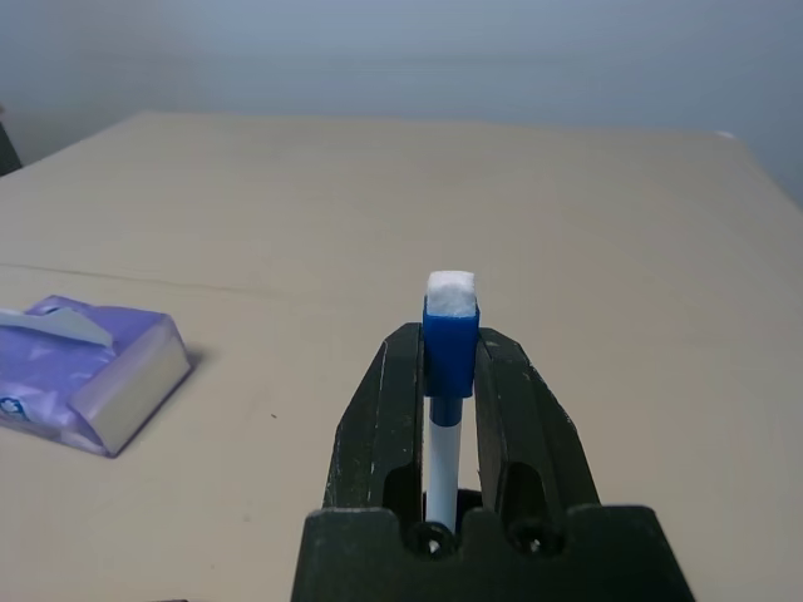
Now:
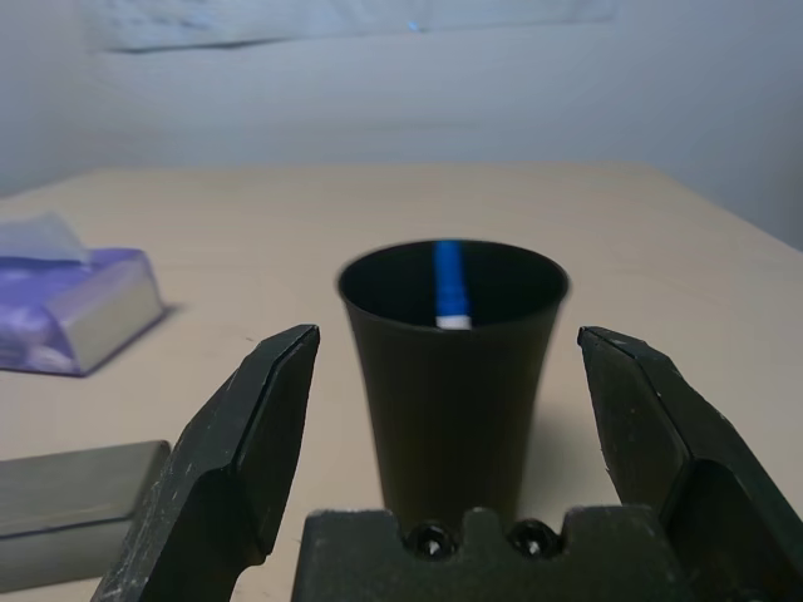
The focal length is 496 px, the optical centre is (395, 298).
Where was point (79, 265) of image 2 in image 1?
[103, 348]
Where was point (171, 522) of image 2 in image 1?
on the gripper
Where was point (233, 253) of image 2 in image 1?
[266, 270]
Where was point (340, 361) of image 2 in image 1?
hidden
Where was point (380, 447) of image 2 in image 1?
out of view
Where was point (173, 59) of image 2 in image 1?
out of view
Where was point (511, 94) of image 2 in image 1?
[588, 33]
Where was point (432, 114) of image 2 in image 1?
[495, 53]
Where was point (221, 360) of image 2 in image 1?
[243, 449]
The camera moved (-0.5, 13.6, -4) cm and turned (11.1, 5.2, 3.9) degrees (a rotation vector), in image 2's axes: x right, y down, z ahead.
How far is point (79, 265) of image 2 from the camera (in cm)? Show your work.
In image 1: (103, 348)
Lens distortion: small
Without the rotation = (103, 348) rotated by (-11.1, -5.2, -3.9) degrees = (31, 479)
Shift in y = 479 - 265 = 214 px
Pixels from centre = 479 - 298 = 181 px
Depth = (focal length * move down - pixels from centre * move ahead) / shift = (496 * 13.6 - 181 * (-4)) / 214 = (6745.6 - (-724)) / 214 = 7469.6 / 214 = 34.9 cm
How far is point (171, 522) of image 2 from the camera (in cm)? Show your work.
In image 1: it moves with the camera, so can't triangulate
Depth by eye ≈ 6.9 cm
